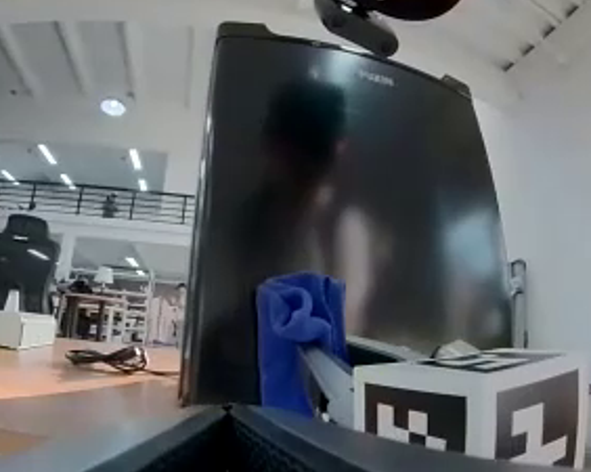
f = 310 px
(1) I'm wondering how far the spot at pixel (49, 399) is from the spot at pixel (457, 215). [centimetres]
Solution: 55.5 cm
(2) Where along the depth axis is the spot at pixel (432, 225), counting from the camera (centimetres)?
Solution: 38.7 cm
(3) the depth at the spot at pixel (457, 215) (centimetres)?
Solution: 40.8 cm
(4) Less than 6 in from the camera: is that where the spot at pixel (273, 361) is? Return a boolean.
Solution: false
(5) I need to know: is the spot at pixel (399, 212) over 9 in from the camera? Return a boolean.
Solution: true
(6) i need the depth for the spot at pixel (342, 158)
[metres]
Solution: 0.366 m
